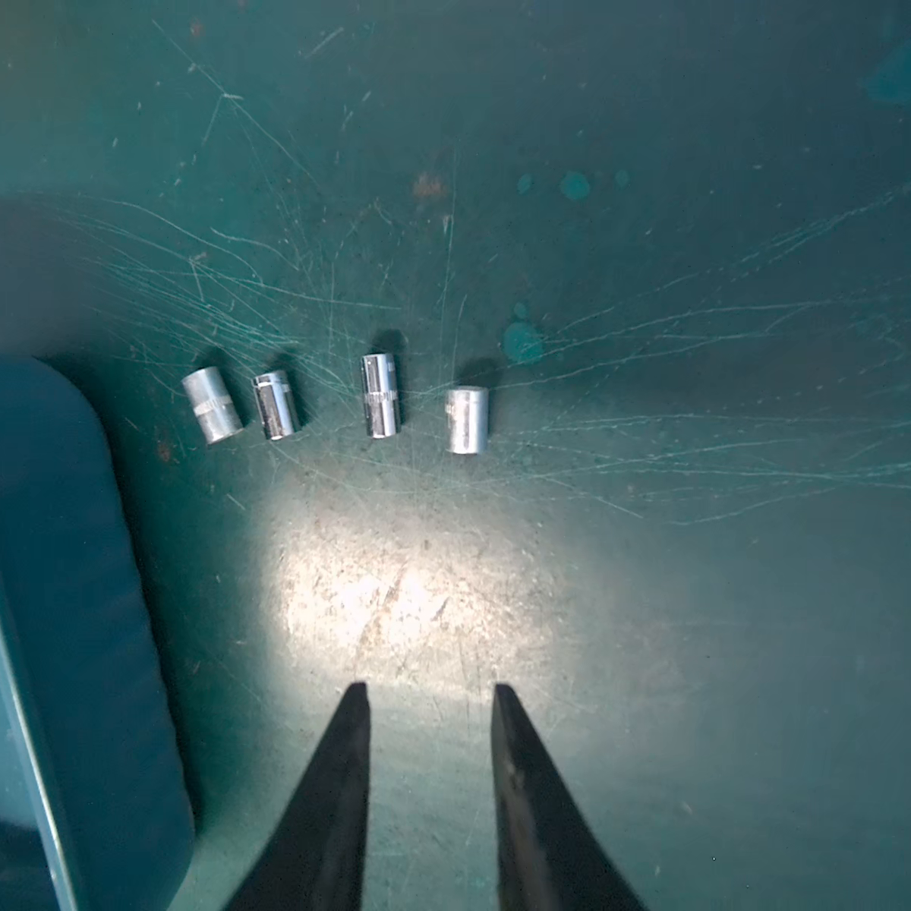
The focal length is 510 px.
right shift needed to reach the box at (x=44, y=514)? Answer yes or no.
no

